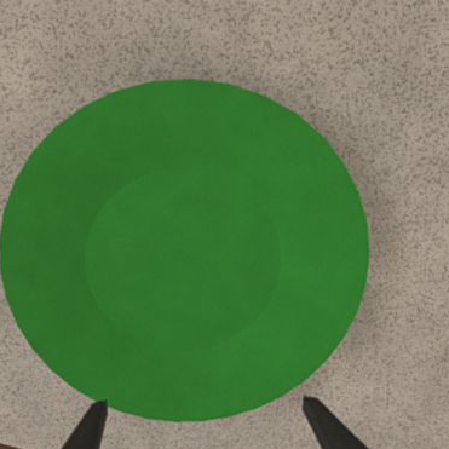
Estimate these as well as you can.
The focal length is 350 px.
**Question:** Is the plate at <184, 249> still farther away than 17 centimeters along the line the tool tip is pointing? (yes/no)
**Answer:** no

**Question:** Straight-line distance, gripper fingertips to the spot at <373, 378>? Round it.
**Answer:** 19 centimeters

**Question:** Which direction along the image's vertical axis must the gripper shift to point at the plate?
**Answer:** up

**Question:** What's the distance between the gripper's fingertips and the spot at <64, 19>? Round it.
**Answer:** 19 centimeters

